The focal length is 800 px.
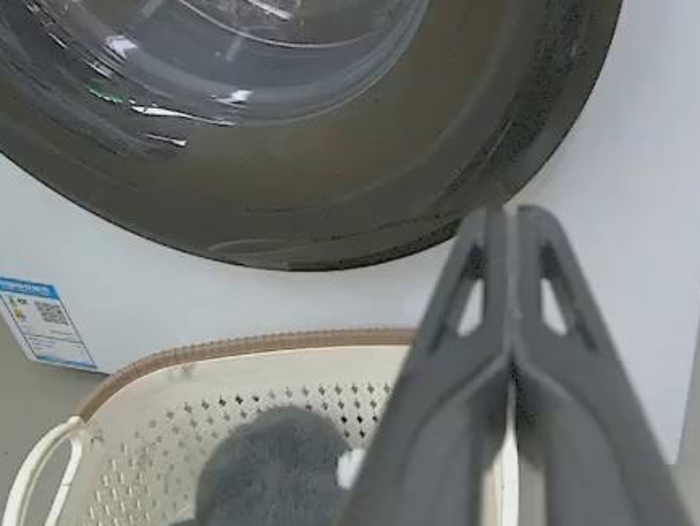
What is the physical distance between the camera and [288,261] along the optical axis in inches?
21.66

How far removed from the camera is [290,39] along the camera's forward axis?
51.6cm

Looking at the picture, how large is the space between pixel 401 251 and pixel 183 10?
218 millimetres

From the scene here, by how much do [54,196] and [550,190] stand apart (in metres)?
0.383

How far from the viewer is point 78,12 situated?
54.7cm

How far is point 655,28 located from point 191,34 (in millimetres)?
314

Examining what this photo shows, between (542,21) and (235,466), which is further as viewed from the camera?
(235,466)

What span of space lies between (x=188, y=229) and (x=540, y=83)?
27.8 cm

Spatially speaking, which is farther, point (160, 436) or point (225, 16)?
point (160, 436)

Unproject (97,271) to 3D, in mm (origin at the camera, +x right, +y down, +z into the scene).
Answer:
(-200, 4, 689)

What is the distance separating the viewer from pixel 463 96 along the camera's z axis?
0.419m

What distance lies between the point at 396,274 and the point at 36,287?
1.115 feet

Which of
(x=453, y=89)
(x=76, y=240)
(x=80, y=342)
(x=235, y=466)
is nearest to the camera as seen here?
(x=453, y=89)

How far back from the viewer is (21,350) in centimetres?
89.3

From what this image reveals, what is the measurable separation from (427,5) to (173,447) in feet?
1.326

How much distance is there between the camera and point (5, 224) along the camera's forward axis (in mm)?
690

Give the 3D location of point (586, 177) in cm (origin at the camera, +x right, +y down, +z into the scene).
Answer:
(14.2, -5.1, 46.0)

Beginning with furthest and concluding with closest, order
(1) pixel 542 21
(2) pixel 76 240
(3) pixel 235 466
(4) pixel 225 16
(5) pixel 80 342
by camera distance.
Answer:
(5) pixel 80 342
(2) pixel 76 240
(3) pixel 235 466
(4) pixel 225 16
(1) pixel 542 21

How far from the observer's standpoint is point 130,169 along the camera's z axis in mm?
553

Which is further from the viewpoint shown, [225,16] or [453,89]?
[225,16]

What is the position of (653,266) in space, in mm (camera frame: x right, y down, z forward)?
(194, 3, 486)

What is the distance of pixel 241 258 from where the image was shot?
0.564 meters

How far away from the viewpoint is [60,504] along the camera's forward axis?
1.835ft
